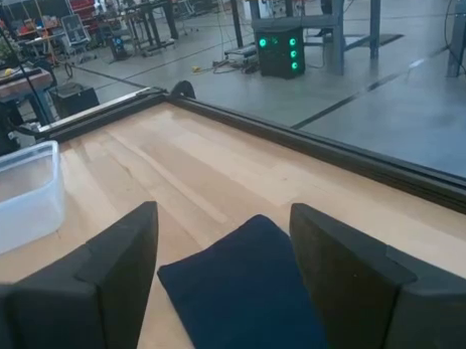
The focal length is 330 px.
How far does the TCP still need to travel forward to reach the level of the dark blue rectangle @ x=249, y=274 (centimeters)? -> 11.0 centimeters
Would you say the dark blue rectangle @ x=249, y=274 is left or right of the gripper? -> right
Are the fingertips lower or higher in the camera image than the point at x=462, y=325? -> higher
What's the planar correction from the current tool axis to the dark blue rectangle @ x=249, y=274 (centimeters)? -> right by 2.8 centimeters and down by 11.0 centimeters
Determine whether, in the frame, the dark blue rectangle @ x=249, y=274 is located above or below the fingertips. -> below
